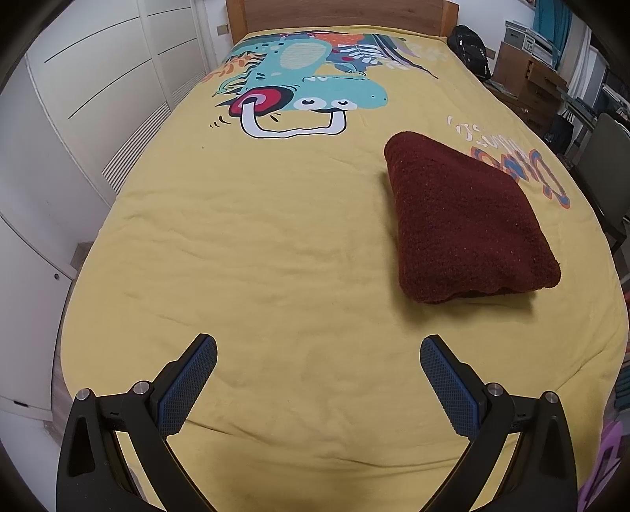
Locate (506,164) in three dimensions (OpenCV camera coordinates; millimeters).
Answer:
(450, -239, 407)

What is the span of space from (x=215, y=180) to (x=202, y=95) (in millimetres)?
596

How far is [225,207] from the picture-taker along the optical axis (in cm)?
37.1

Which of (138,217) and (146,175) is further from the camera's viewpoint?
(146,175)

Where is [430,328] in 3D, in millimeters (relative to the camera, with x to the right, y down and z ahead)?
(142, 78, 272)

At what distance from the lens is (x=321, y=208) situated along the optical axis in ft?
1.170

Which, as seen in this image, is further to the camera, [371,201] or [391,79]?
[391,79]

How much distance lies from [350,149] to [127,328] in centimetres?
49.7

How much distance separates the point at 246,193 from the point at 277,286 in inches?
7.01

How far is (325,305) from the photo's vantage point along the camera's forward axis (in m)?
0.293

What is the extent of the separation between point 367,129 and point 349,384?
476mm

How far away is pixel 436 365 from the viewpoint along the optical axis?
0.297ft

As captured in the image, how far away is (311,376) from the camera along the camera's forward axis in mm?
256

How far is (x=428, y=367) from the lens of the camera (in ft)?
0.323

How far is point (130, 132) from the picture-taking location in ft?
2.445

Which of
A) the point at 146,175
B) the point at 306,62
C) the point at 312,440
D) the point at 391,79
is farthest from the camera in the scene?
the point at 306,62

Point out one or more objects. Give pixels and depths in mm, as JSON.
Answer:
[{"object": "yellow bedspread", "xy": [256, 244], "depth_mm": 334}]

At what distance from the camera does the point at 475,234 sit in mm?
243
